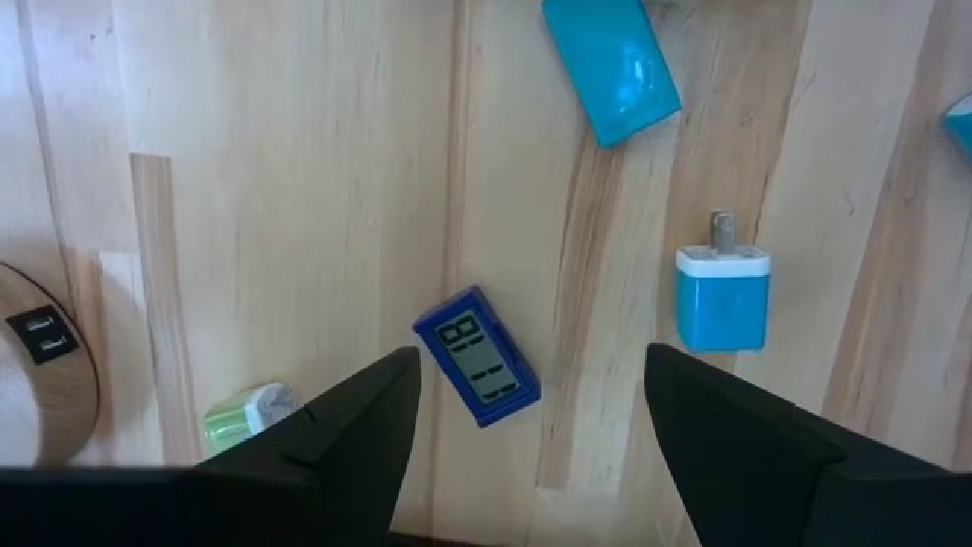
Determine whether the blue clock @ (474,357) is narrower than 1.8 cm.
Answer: No.
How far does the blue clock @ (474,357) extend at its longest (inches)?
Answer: Approximately 2.5 in.
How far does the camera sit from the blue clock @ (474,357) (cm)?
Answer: Approximately 23.4 cm.
